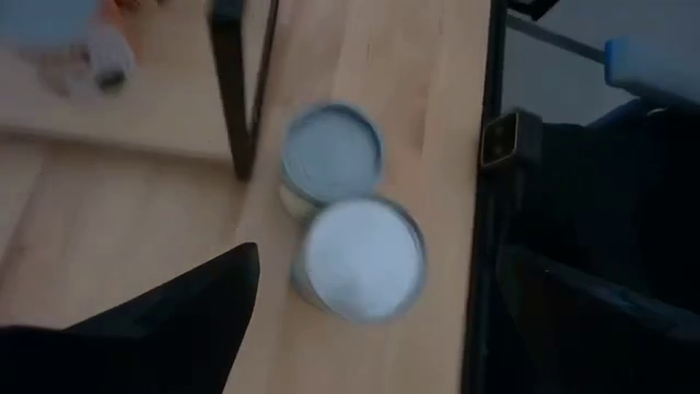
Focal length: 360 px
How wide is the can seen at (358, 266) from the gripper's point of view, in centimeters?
The can seen at (358, 266): about 7.1 centimeters.
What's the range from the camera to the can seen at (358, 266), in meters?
Maybe 0.189 meters.
